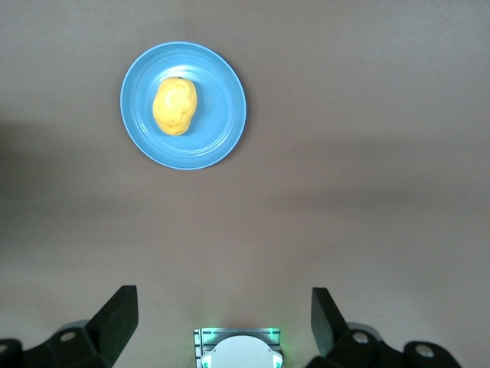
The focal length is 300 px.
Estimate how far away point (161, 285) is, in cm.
61.9
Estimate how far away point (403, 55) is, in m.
0.469
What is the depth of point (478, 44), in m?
0.466
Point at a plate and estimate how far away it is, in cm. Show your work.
Position in the image: (223, 122)
Edge pixels: (136, 59), (229, 152)
Span in the image = √((229 − 136)² + (152 − 59)²) = 132 px
Actual span ≈ 20.3 cm
Distance = focal length × actual span / span in the image = 300 × 20.3 / 132 = 46.1 cm
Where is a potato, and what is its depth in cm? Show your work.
Position in the image: (175, 106)
Edge pixels: (164, 132), (185, 79)
Span in the image = √((185 − 164)² + (132 − 79)²) = 57 px
Actual span ≈ 8.6 cm
Distance = focal length × actual span / span in the image = 300 × 8.6 / 57 = 45.3 cm
